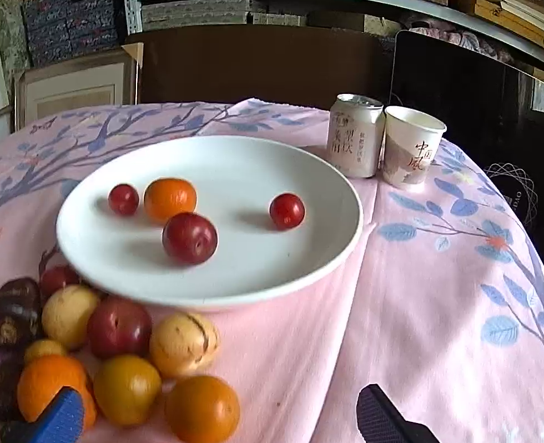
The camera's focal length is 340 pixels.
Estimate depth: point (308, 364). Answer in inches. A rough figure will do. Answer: 7 inches
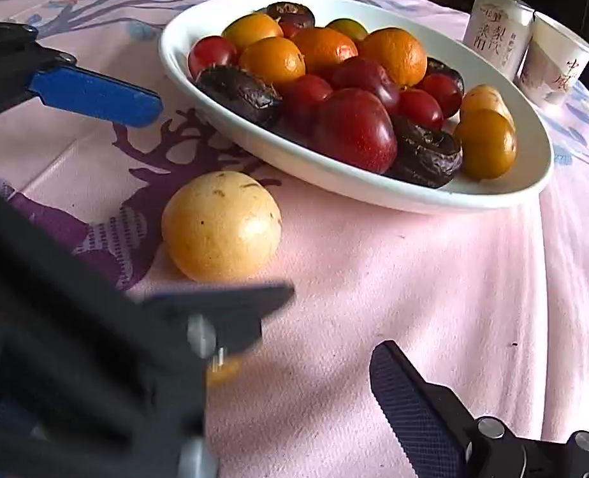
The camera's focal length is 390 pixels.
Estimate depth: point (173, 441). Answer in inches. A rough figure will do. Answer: 2 inches
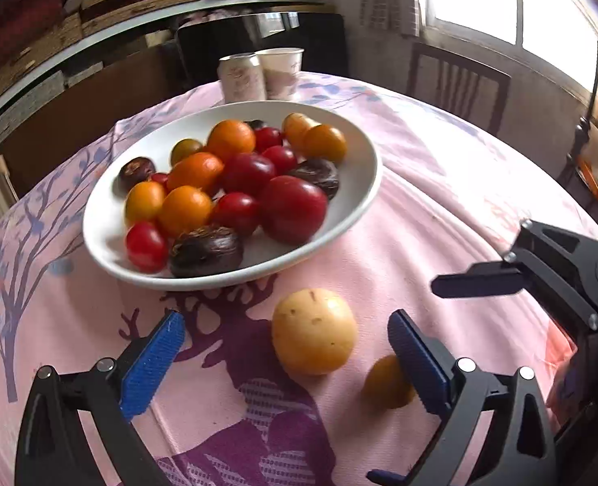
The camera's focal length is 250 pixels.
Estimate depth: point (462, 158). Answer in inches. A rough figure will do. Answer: 9 inches
